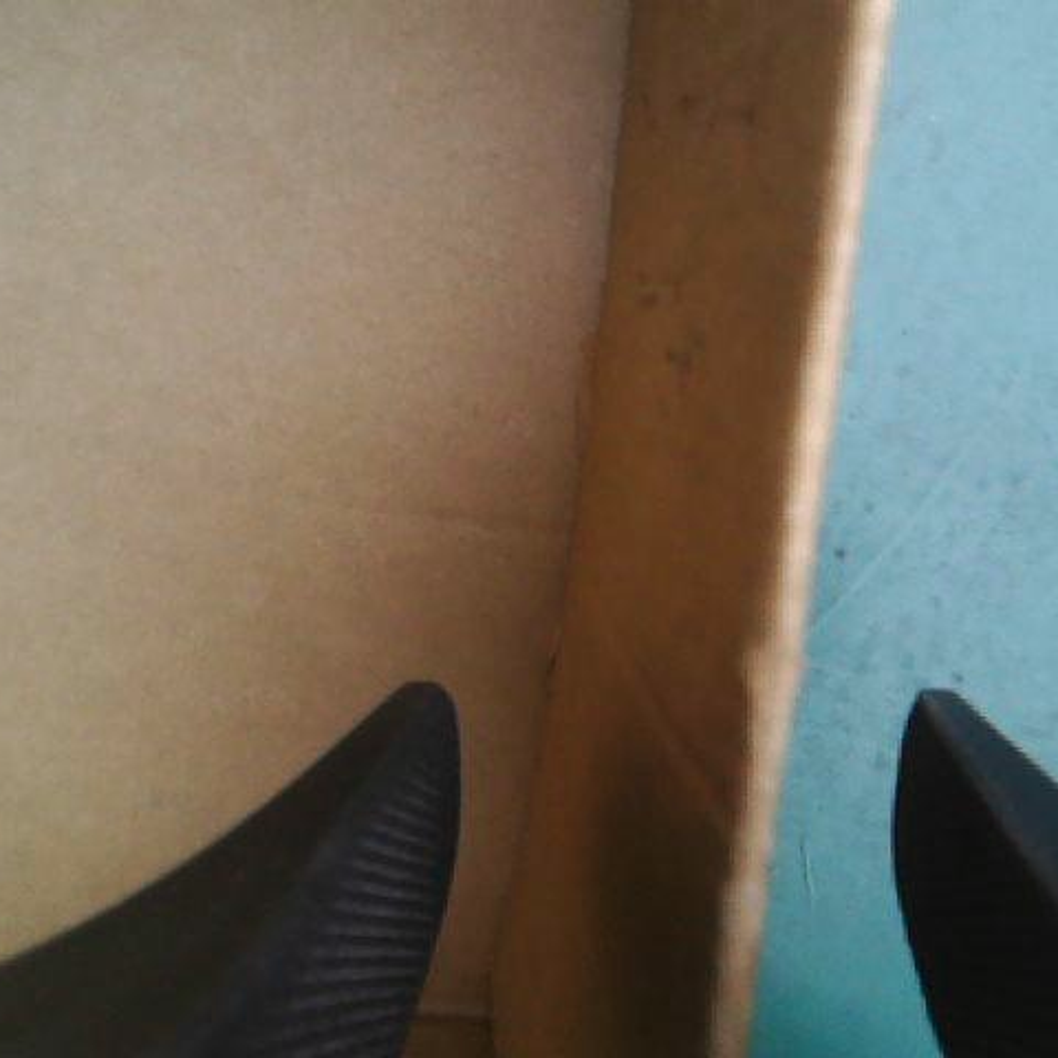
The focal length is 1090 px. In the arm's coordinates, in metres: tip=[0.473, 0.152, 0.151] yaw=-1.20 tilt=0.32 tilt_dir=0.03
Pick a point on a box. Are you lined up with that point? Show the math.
Box: pixel (353, 402)
Where the gripper would land: (679, 764)
Gap right in the picture ≈ -0.046 m
Gap up in the picture ≈ 0.039 m
Picture right, in the arm's axes = (cos(yaw), sin(yaw)) = (cos(-1.20), sin(-1.20)) = (0.362, -0.932)
Picture up, in the arm's axes = (-sin(yaw), cos(yaw)) = (0.932, 0.362)
Move = gap right × picture right + gap up × picture up = -0.046 × (0.362, -0.932) + 0.039 × (0.932, 0.362) = (0.020, 0.057) m
Goal = tip + move = (0.473, 0.152) + (0.020, 0.057) = (0.493, 0.209) m
Length of the move = √(0.020² + 0.057²) = 0.060 m
Lined up (within 0.02 m)? 0.060 ≥ 0.02, so no
